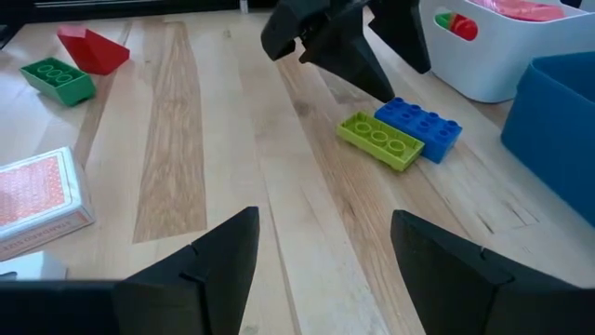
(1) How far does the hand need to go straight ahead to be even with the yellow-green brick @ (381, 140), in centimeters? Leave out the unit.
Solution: 14.6
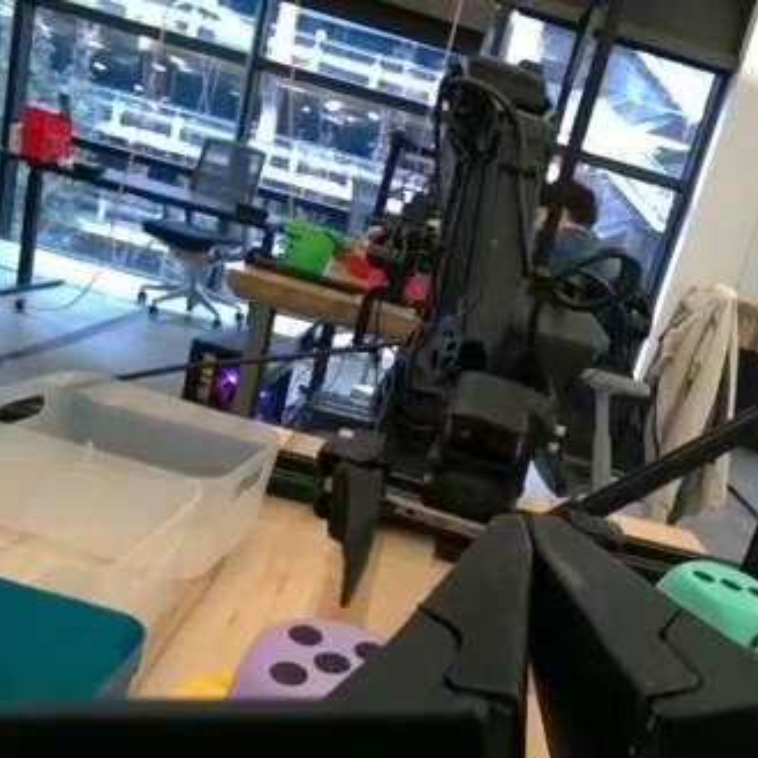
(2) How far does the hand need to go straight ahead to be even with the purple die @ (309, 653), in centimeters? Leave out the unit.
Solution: 19.5
